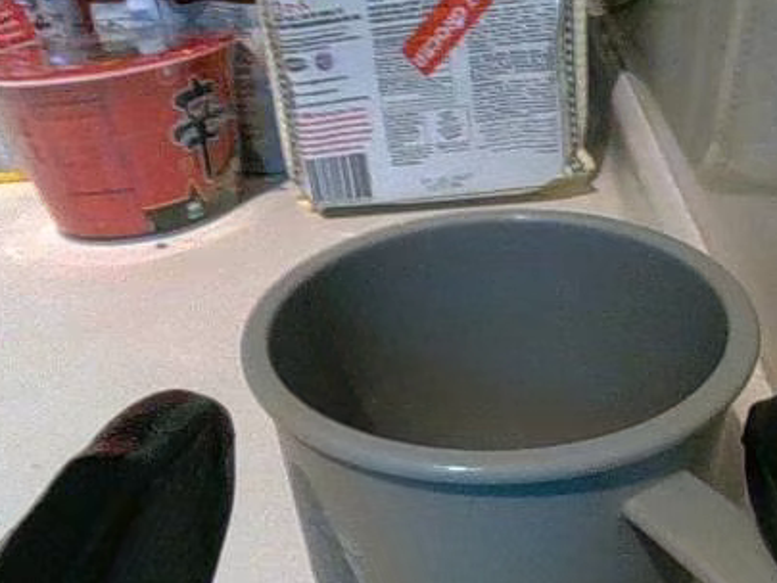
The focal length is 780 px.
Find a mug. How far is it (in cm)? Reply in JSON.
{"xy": [495, 526], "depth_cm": 10.2}
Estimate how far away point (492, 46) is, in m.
0.32
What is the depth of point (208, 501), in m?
0.09
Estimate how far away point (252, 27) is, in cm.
39.6
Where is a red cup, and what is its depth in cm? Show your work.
Pixel: (123, 142)
Opposite edges: (15, 151), (235, 131)
Size in the image = √((235 - 15)² + (151 - 131)²) = 221 px
Real size ≈ 9.9 cm
Depth = focal length · real size / size in the image = 780 · 9.9 / 221 = 34.9 cm
